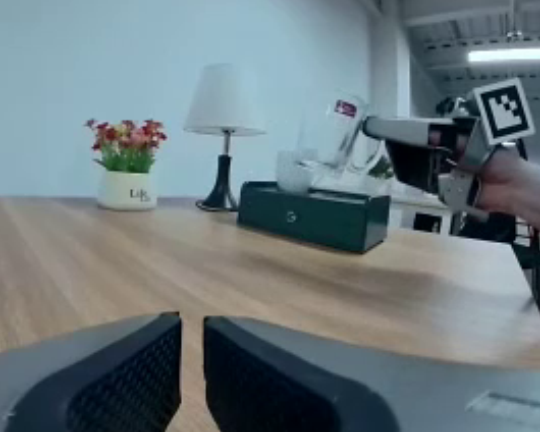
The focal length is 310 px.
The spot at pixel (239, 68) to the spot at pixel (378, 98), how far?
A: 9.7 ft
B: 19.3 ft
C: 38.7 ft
A
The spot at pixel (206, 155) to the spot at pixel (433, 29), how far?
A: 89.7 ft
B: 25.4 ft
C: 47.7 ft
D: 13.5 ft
D
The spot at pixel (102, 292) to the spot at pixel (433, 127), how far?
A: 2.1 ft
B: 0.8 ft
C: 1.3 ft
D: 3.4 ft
C
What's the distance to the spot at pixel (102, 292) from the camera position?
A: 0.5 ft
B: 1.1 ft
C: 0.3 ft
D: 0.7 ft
D
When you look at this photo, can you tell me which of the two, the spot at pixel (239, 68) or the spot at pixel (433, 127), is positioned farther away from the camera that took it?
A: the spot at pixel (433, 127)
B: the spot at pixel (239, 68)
B
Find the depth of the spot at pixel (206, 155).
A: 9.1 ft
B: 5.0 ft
B
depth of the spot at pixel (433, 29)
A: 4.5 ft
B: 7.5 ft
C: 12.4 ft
C
